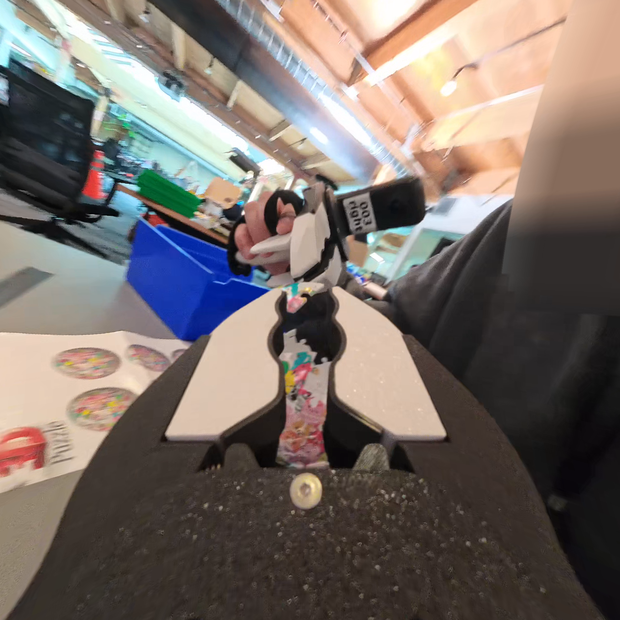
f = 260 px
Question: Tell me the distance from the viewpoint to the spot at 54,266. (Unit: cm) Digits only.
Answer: 34.8

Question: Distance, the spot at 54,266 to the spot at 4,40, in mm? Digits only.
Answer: 7732

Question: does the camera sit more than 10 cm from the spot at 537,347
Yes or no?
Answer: yes

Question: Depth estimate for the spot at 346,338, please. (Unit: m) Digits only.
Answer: 0.092

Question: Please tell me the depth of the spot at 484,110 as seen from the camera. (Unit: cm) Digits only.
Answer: 314.6

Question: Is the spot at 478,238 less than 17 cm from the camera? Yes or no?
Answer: no

